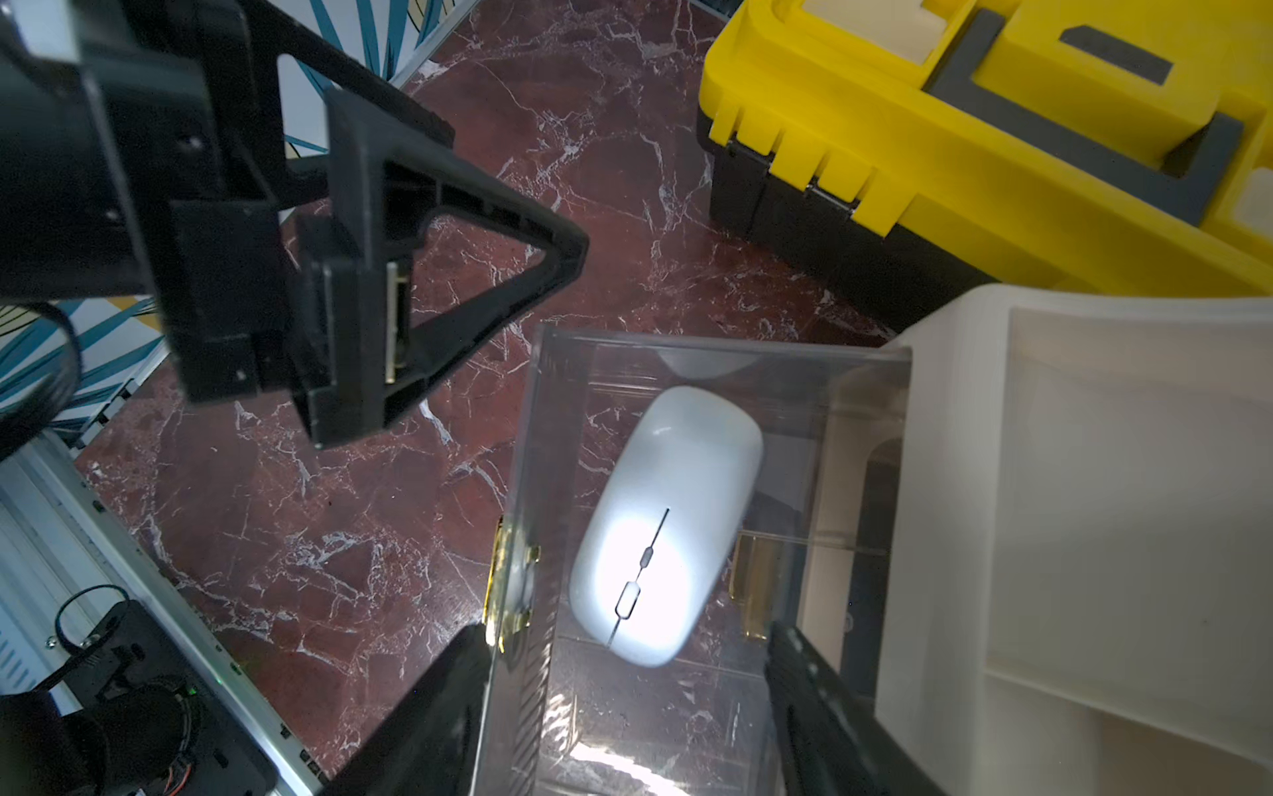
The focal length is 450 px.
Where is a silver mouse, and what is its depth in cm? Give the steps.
Position in the image: (669, 525)
Endpoints: (601, 495), (728, 554)
Size in pixels = √((728 − 601)² + (554 − 495)²) = 140 px
Real size ≈ 5.7 cm
Distance from the camera = focal length × real size / size in pixels = 450 × 5.7 / 140 = 18.3 cm
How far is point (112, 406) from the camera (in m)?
0.438
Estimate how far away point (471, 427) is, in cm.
39.0
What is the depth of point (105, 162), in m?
0.082
